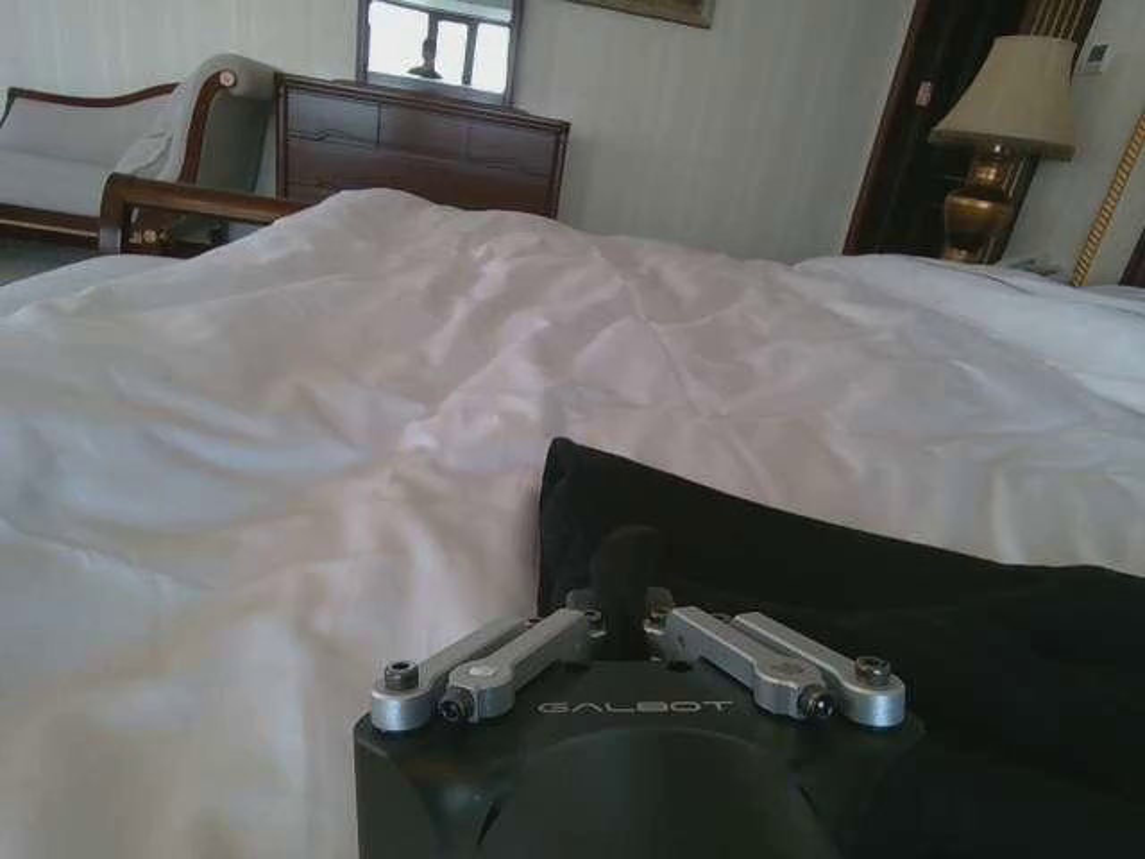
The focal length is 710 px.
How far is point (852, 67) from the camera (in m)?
3.378
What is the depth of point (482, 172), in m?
2.909
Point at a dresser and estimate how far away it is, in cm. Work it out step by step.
Location: (347, 135)
Edge pixels: (277, 136), (560, 173)
Span in pixels = √((560 - 277)² + (173 - 136)²) = 285 px
Real span ≈ 112.8 cm
Depth = focal length · real span / span in pixels = 710 · 112.8 / 285 = 281.0 cm
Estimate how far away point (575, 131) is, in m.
3.347
